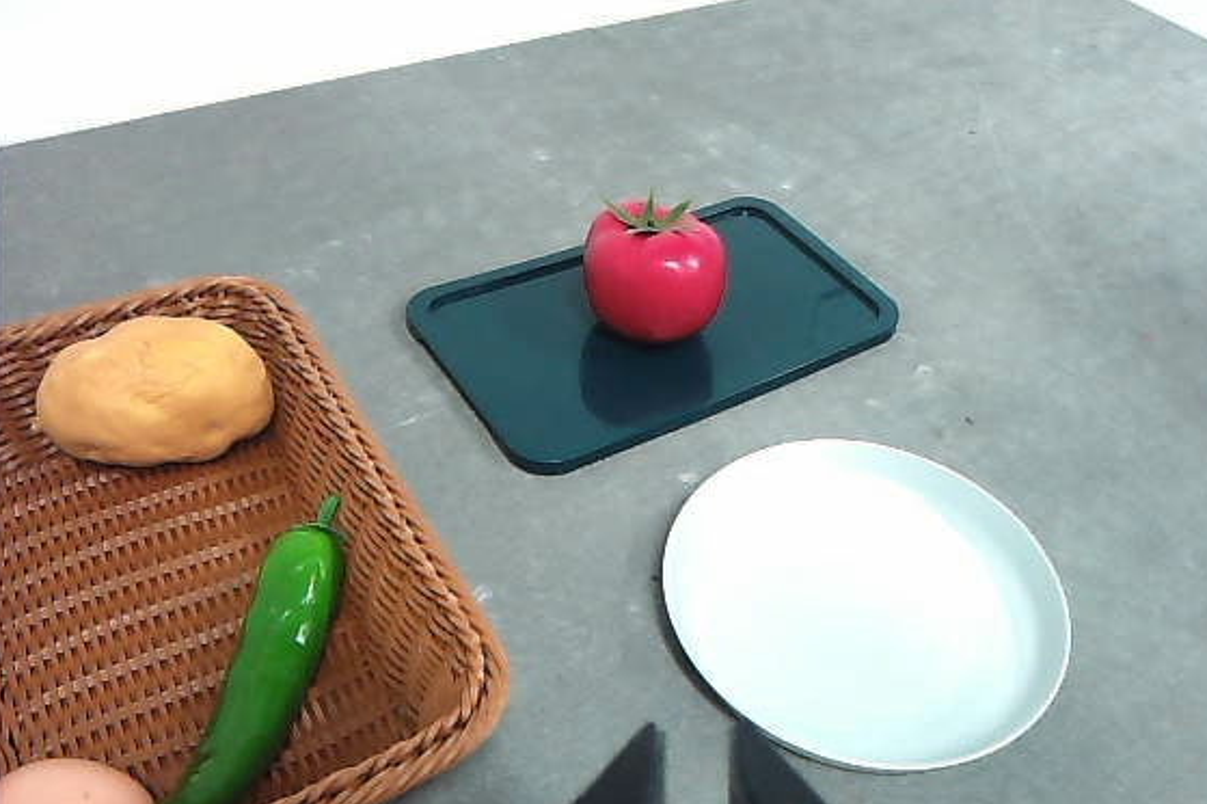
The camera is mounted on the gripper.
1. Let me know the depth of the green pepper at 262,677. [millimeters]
Somewhere near 367mm.
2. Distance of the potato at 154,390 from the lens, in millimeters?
420mm.
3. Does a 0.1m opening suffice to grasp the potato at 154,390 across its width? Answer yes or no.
yes
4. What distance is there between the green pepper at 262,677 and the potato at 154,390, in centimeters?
Best guess: 14.4cm.
